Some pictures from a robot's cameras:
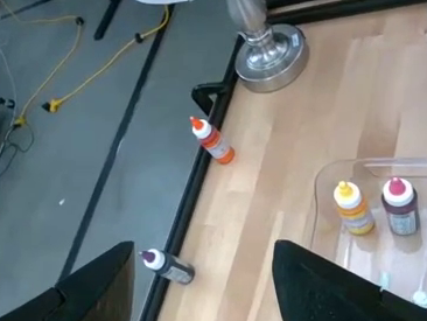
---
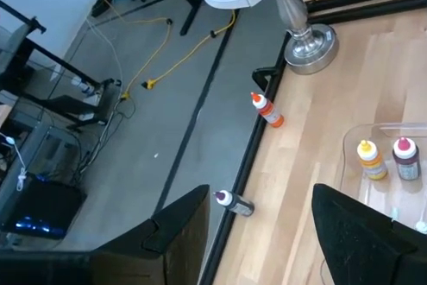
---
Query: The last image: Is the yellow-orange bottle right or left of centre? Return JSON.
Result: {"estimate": "right"}
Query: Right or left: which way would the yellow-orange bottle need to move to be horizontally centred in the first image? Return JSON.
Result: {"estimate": "left"}
